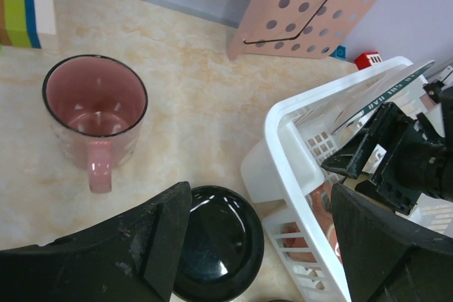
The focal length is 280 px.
1. With col = 1 - int(2 * x / width), which index would the pink ghost-printed ceramic mug at pixel (94, 90) get, column 0 or column 1?
A) column 0
B) column 1
B) column 1
2. If the pink ghost-printed ceramic mug at pixel (94, 90) were slid sideways to the nearer side edge of the photo, which edge would it reach, left or right?
A) right
B) left
B) left
